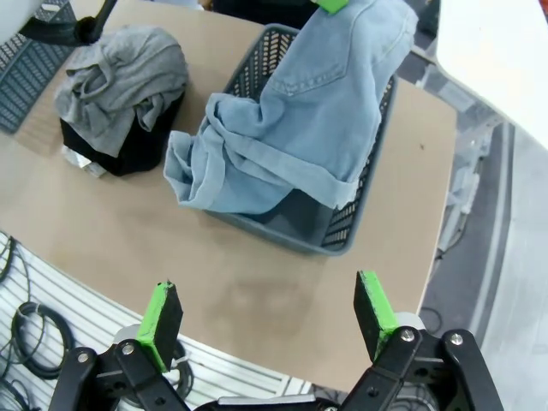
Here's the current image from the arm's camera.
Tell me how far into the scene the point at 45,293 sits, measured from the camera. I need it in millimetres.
551 mm
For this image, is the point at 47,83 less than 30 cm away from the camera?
nope
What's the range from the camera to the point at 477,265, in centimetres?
140.7 cm
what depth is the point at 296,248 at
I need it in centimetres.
47.3 cm
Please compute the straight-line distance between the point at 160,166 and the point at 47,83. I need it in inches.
14.5 in
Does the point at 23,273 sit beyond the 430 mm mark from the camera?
yep
